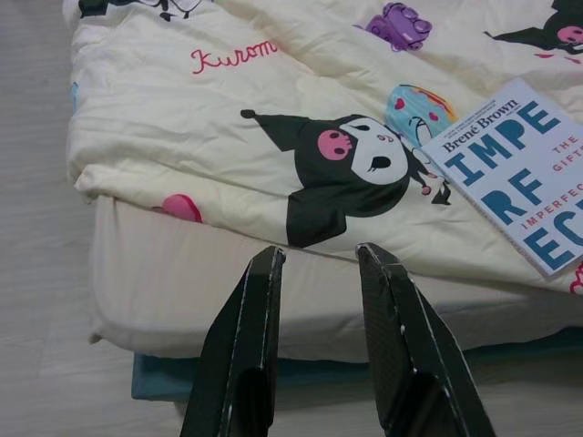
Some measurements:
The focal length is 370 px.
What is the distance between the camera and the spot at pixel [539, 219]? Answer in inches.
15.1
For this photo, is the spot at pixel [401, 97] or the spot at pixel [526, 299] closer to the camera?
spot at pixel [526, 299]
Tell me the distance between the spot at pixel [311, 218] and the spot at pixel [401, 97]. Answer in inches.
7.9
